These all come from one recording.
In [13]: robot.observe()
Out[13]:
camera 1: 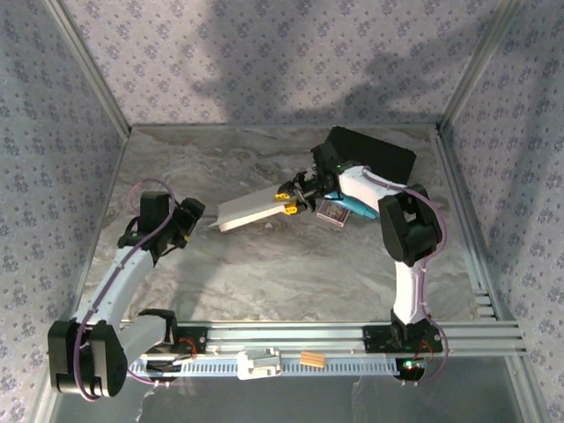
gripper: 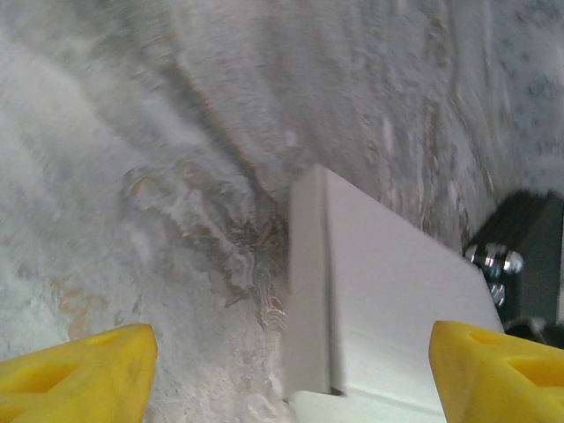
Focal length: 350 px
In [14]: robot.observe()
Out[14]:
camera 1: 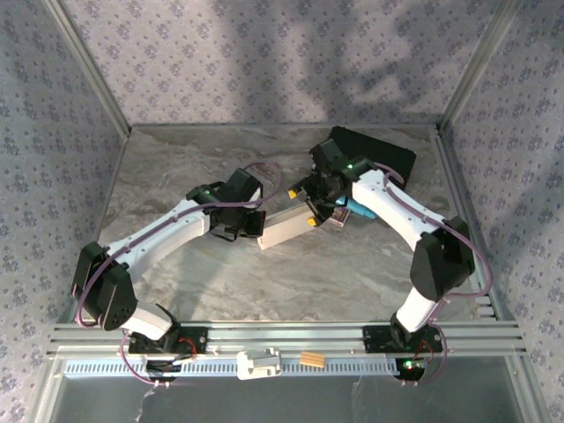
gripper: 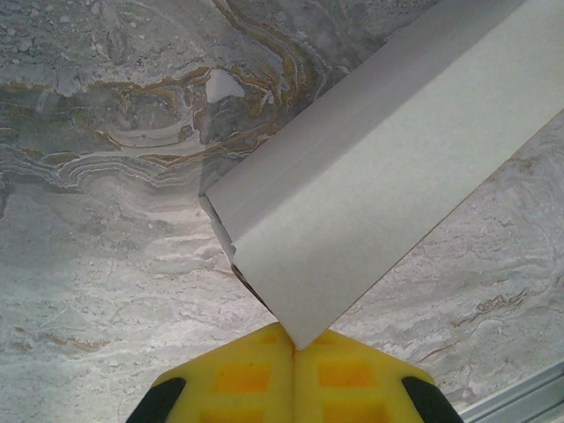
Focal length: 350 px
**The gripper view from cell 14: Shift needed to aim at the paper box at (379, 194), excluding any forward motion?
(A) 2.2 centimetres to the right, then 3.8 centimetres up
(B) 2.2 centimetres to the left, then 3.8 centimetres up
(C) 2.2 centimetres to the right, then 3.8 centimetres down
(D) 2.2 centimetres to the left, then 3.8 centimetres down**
A

